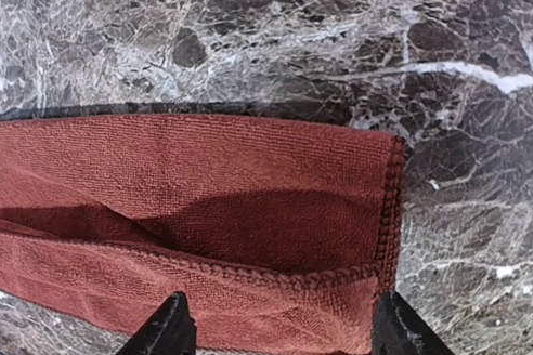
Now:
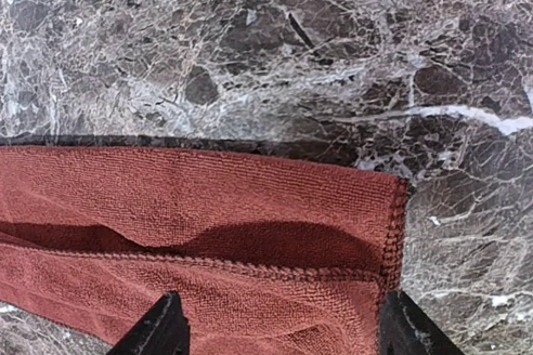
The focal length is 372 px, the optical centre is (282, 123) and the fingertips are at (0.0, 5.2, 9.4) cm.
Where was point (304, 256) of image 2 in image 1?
[297, 224]
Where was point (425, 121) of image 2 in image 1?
[421, 78]
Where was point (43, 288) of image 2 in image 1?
[31, 269]
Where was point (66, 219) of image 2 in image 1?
[53, 195]
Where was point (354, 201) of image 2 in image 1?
[349, 160]
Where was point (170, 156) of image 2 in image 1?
[157, 120]
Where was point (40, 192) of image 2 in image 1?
[26, 166]
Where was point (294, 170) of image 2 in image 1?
[284, 129]
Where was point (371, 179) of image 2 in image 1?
[365, 136]
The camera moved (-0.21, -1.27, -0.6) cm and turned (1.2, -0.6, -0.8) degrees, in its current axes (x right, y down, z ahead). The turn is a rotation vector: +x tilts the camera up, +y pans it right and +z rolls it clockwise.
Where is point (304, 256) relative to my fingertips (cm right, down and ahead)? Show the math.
Match in image 1: (297, 224)
Lens distortion: too large to triangulate
Depth ≈ 15.0 cm
Right of the camera ≈ 0.9 cm
Down from the camera ≈ 5.6 cm
Offset = (right, down, depth) − fingertips = (0.9, 5.6, 15.0) − (0.0, 5.2, 9.4) = (0.9, 0.4, 5.6) cm
Between the fingers? no
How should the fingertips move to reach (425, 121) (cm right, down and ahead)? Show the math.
Match in image 1: (421, 78)
Lens distortion: small
Without the rotation = (421, 78) rotated by (-1.2, 0.6, 0.8) degrees = (426, 88)
Shift in y = 88 − 121 = -33 px
Pixels from centre = 88 − 123 = -35 px
Depth = (focal length × move down − pixels from centre × move ahead) / shift = (372 × (-1.27) − (-35) × (-0.6)) / (-33) = (-472.44 − 21) / (-33) = -493.44 / (-33) = 15.0 cm
Right of the camera ≈ 6.0 cm
Down from the camera ≈ -0.1 cm
Offset = (right, down, depth) − fingertips = (6.0, -0.1, 15.0) − (0.0, 5.2, 9.4) = (6.0, -5.3, 5.6) cm
Between the fingers? no
